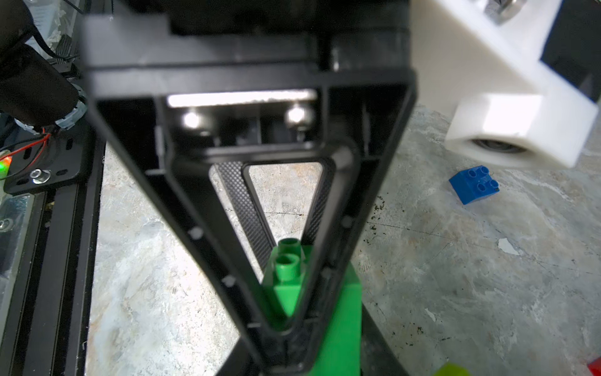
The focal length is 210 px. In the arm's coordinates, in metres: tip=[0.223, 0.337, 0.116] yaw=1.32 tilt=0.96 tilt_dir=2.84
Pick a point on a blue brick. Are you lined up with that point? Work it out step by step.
Blue brick: pixel (474, 185)
Going straight down, the gripper lands at: (298, 306)
Error right in the picture: about 0.193 m
Error up in the picture: about 0.112 m
Picture right, in the arm's axes = (cos(yaw), sin(yaw)) = (cos(1.32), sin(1.32)) = (0.248, 0.969)
Picture up, in the arm's axes = (-sin(yaw), cos(yaw)) = (-0.969, 0.248)
Move = error right * picture right + error up * picture up = 0.193 * (0.248, 0.969) + 0.112 * (-0.969, 0.248) = (-0.061, 0.215) m
New position = tip + move = (0.223, 0.337) + (-0.061, 0.215) = (0.162, 0.552) m
Length of the move = sqrt((-0.061)^2 + 0.215^2) = 0.223 m
Lined up (within 0.02 m)? 0.223 >= 0.02, so no
